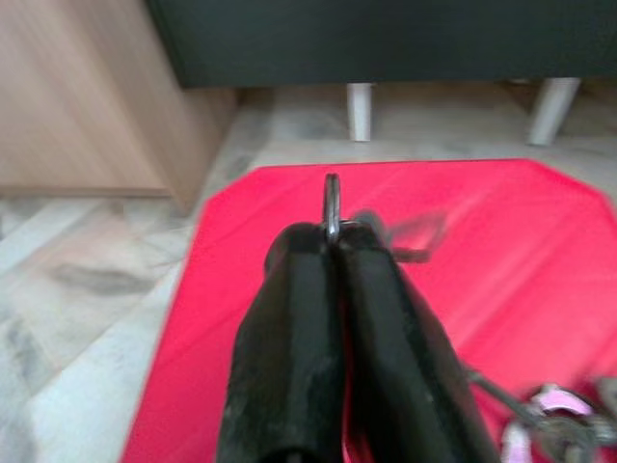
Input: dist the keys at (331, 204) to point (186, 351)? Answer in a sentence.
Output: A straight line from the keys at (331, 204) to point (186, 351) would be 5.6 in long.
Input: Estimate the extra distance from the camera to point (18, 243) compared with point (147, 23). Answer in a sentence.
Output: Measured from the camera, point (18, 243) sits behind point (147, 23) by 8.0 in.
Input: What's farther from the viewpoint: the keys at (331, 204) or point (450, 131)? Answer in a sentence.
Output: Out of the keys at (331, 204) and point (450, 131), the one further from the camera is point (450, 131).
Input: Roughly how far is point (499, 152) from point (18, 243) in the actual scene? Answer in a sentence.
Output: The distance from point (499, 152) to point (18, 243) is 44.0 in.
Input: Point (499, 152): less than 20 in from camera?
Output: No
